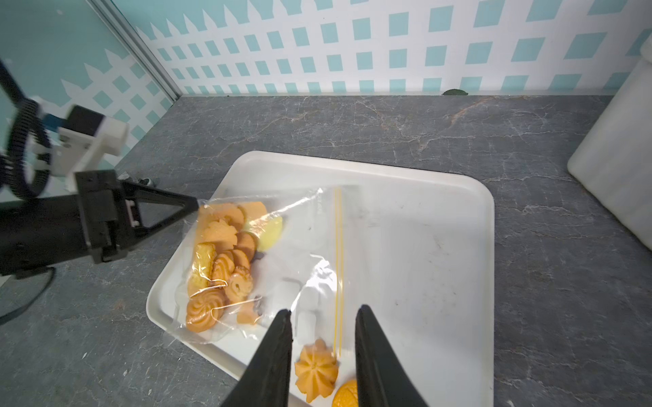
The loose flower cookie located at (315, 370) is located 15 centimetres from the end effector's fingertips.
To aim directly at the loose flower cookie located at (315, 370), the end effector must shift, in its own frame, down.
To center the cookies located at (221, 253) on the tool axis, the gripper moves 12 centimetres to the left and 9 centimetres down.
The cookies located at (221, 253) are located 22 centimetres from the end effector's fingertips.
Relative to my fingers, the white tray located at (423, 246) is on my right.
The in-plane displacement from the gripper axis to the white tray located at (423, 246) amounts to 12 centimetres to the right and 7 centimetres down.
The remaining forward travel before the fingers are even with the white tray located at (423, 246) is 15 centimetres.
